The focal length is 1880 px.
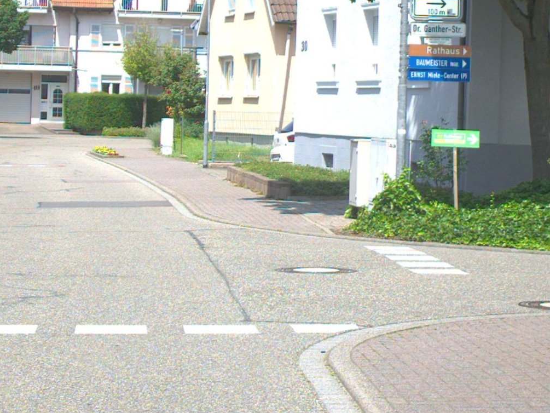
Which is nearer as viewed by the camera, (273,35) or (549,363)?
(549,363)

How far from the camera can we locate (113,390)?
10.0 m

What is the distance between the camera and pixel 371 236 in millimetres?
22727

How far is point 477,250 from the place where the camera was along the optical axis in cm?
2098

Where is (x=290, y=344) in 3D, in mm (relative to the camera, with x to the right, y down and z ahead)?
(104, 897, 12367)

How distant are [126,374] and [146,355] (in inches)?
34.8

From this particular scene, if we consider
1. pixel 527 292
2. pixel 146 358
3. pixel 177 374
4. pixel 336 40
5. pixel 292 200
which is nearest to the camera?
pixel 177 374

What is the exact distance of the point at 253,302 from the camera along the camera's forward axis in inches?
584

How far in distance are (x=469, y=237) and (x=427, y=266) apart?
3.27 m

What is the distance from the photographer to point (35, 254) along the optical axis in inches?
756

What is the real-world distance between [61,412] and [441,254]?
36.2 feet

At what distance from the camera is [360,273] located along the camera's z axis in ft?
58.3

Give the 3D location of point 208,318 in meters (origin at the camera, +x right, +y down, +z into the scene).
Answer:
(-0.49, 0.81, 13.72)

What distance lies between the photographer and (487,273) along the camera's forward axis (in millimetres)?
17978

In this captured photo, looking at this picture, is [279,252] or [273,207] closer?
[279,252]

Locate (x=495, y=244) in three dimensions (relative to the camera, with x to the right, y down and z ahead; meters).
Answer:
(2.49, 0.43, 21.39)

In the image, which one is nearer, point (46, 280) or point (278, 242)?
point (46, 280)

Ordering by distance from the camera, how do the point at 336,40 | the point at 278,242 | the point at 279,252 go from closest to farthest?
the point at 279,252 → the point at 278,242 → the point at 336,40

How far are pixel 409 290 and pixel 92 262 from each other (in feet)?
12.4

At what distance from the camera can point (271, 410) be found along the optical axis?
375 inches

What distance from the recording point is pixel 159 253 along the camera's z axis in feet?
63.4

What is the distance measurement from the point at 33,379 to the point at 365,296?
17.7 ft

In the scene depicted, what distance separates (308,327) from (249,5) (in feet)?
171
